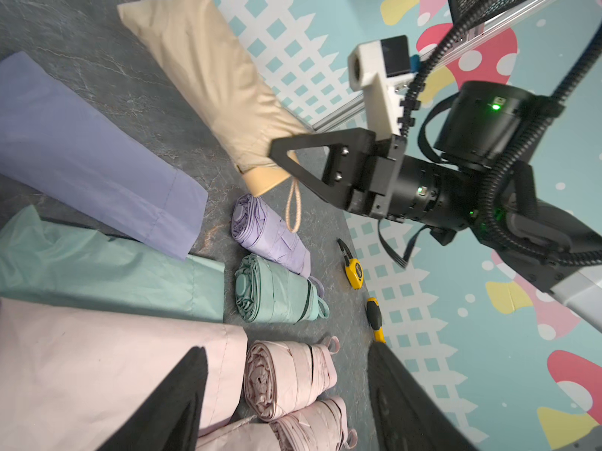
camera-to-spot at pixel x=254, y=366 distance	10.5 in
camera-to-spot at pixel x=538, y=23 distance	22.9 in
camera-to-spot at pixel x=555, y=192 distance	22.5 in
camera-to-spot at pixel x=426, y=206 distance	9.2 in
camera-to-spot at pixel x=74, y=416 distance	5.5 in
